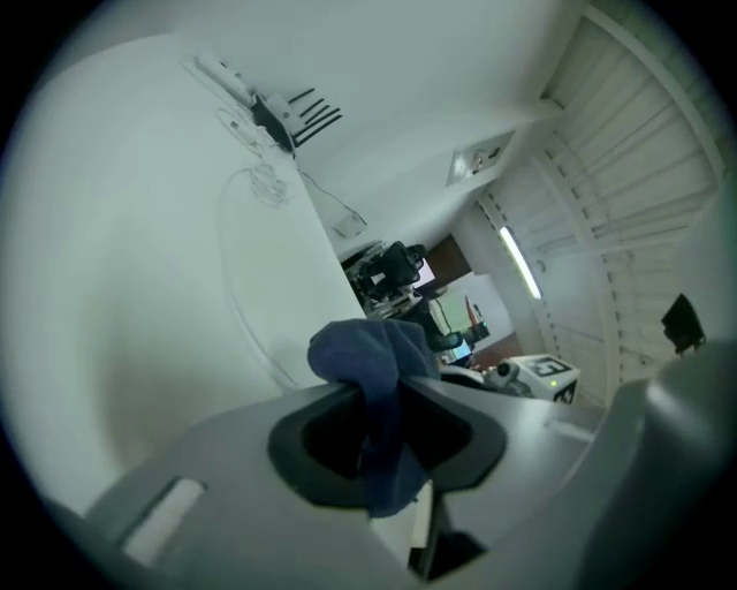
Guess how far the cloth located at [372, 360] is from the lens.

4.0 in

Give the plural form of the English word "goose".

Geese

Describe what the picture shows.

A fisheye view of a gripper holding dark blue fabric by a white table, with a black router with antennas, cables, and a room with office chairs and screens in the background.

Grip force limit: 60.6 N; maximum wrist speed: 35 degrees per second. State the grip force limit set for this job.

60.6 N

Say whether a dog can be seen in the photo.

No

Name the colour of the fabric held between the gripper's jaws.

Dark blue

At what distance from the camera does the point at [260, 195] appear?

9.6 in

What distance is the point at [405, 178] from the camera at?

39.6 in

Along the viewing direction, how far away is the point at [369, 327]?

4.5 in

